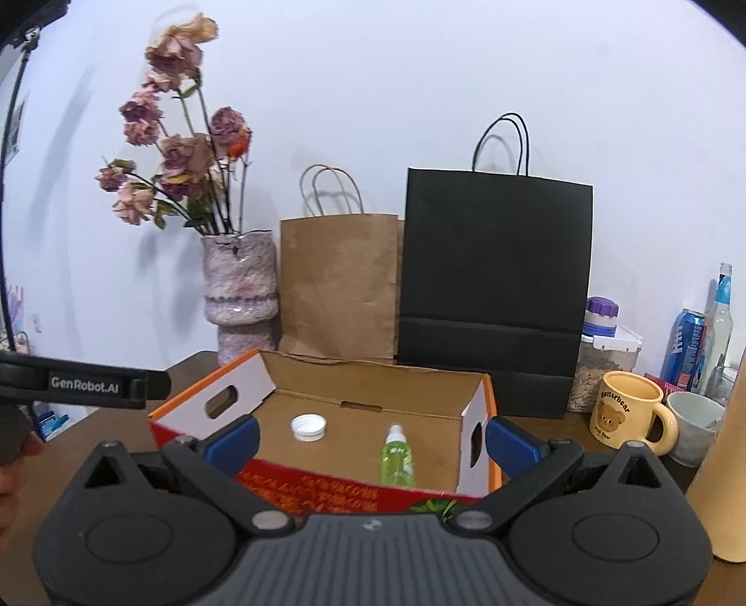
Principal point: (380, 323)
(1) position of the small green spray bottle wrt camera, x right, y down, z forward, units centimeters?
Solution: [2.3, 12.0, 33.6]
(2) If the camera's axes are x right, y down, z forward, what are the coordinates of the seed jar relative to the camera, in centimeters?
Solution: [32.9, 3.2, 41.7]
(3) What would the coordinates of the yellow bear mug be in the camera's reference frame (x right, y down, z forward), in centimeters?
Solution: [31.7, 9.2, 34.3]
